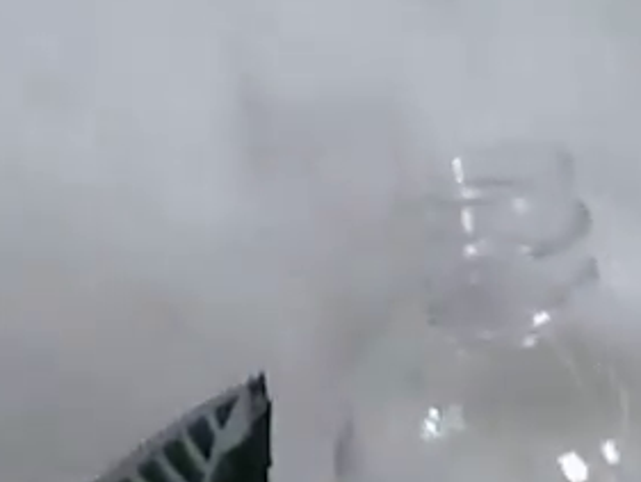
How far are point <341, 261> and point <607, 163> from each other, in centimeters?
roughly 3.5 cm

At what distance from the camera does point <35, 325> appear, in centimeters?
roughly 13.6 cm

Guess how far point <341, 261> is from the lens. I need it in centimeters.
roughly 13.0 cm

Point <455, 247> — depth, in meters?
roughly 0.128 m

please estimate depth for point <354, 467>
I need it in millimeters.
roughly 139 mm

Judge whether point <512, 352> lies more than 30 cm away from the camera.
no

